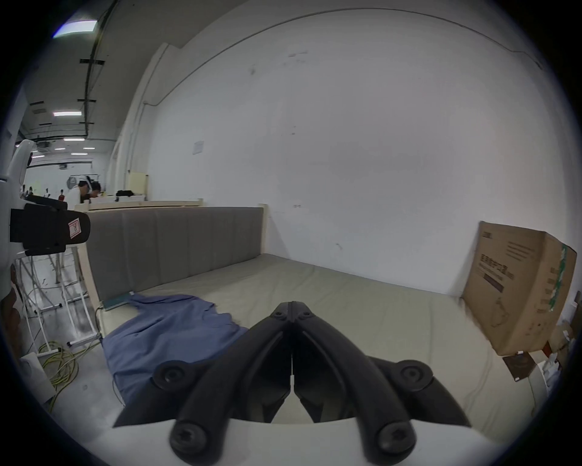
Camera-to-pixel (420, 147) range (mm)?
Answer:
It's roughly 767 millimeters from the lens.
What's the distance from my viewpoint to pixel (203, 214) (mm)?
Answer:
It's roughly 807 millimeters from the lens.
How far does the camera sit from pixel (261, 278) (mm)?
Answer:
That's 872 millimeters.
